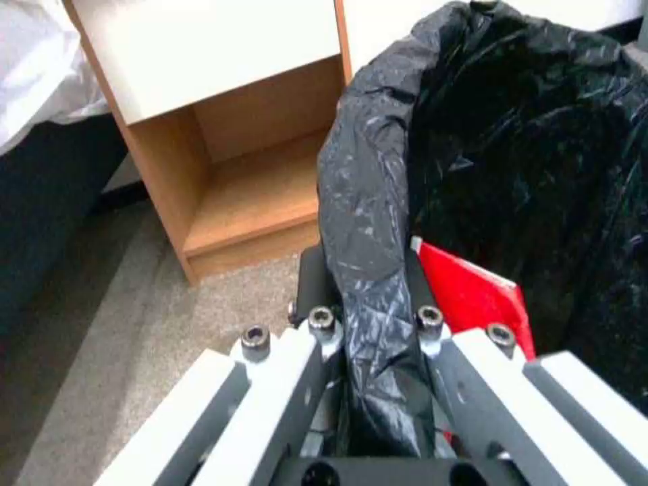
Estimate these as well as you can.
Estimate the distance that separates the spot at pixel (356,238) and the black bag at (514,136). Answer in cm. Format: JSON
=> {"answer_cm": 14}
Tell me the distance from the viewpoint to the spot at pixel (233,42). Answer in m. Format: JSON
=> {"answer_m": 0.50}
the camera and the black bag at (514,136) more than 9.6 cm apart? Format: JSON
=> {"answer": true}
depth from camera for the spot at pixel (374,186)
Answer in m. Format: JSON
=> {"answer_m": 0.10}
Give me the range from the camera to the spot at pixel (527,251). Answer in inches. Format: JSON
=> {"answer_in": 8}
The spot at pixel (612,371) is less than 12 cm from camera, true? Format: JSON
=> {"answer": false}
